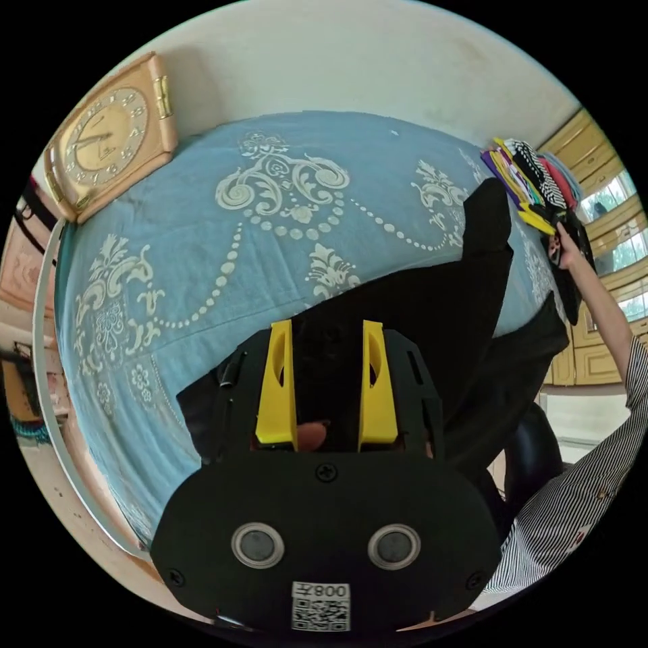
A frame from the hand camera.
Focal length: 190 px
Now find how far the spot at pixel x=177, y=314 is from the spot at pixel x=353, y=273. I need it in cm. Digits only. 23.9
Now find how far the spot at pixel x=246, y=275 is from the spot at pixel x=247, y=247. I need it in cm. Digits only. 4.1
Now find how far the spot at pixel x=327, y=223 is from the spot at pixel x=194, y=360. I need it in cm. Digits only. 25.4
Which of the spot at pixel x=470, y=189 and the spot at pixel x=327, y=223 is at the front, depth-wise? spot at pixel x=327, y=223
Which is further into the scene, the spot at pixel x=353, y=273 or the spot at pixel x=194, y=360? spot at pixel x=353, y=273
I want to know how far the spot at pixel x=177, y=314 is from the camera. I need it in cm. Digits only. 20.0
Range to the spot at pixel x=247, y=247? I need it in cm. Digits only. 22.7
